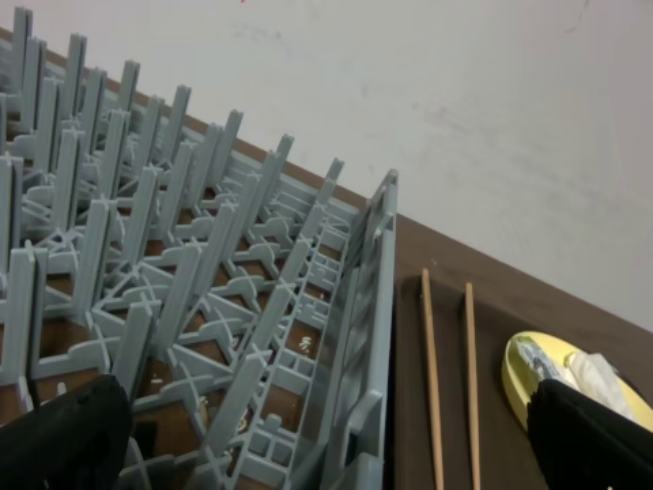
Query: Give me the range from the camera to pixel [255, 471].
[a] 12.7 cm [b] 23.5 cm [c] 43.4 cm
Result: b
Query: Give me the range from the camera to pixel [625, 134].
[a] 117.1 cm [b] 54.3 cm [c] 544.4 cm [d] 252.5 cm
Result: b
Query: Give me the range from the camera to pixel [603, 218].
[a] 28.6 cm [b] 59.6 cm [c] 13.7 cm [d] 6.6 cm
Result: b
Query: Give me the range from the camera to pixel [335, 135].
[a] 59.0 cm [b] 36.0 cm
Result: a
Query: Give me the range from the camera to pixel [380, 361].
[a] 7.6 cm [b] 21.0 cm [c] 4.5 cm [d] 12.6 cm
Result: b
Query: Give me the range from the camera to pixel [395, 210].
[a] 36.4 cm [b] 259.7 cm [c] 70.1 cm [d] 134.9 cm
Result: a
